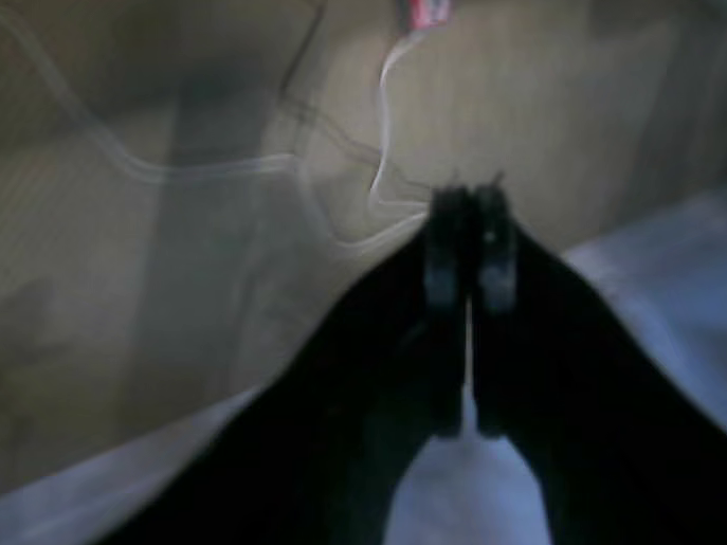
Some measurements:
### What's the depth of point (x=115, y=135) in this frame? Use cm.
77.3 centimetres

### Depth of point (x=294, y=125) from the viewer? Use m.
0.826 metres

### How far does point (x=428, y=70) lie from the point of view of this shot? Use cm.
81.8 centimetres

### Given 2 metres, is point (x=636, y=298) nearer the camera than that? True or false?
true

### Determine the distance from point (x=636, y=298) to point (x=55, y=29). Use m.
1.040 metres

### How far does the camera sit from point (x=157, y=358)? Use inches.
41.9 inches

